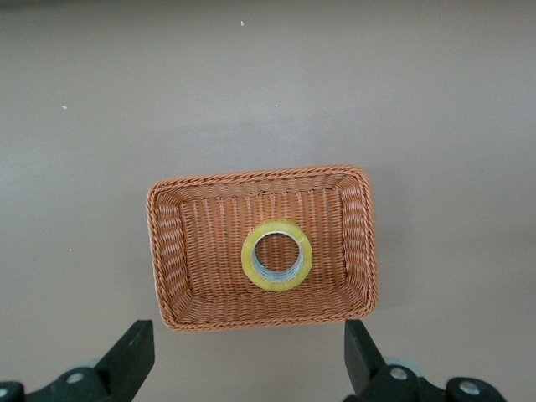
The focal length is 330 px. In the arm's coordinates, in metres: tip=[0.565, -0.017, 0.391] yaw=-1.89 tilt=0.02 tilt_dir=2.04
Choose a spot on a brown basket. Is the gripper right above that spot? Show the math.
Brown basket: pixel (260, 172)
Going straight down, the gripper lands at: (268, 217)
Offset right in the picture: about -0.011 m
Offset up in the picture: about 0.077 m
Picture right, in the arm's axes = (cos(yaw), sin(yaw)) = (cos(-1.89), sin(-1.89)) = (-0.314, -0.949)
Picture up, in the arm's axes = (-sin(yaw), cos(yaw)) = (0.949, -0.314)
Move = offset right * picture right + offset up * picture up = -0.011 * (-0.314, -0.949) + 0.077 * (0.949, -0.314) = (0.077, -0.014) m
Goal = tip + move = (0.565, -0.017) + (0.077, -0.014) = (0.642, -0.031) m
Distance to move = sqrt(0.077^2 + (-0.014)^2) = 0.078 m
Lined up (within 0.02 m)? 0.078 >= 0.02, so no
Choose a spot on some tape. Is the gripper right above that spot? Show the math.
Tape: pixel (275, 255)
Going straight down, the gripper lands at: (268, 217)
Offset right in the picture: about 0.011 m
Offset up in the picture: about -0.066 m
Picture right, in the arm's axes = (cos(yaw), sin(yaw)) = (cos(-1.89), sin(-1.89)) = (-0.314, -0.949)
Picture up, in the arm's axes = (-sin(yaw), cos(yaw)) = (0.949, -0.314)
Move = offset right * picture right + offset up * picture up = 0.011 * (-0.314, -0.949) + (-0.066) * (0.949, -0.314) = (-0.066, 0.010) m
Goal = tip + move = (0.565, -0.017) + (-0.066, 0.010) = (0.499, -0.007) m
Distance to move = sqrt((-0.066)^2 + 0.010^2) = 0.067 m
Lined up (within 0.02 m)? 0.067 >= 0.02, so no
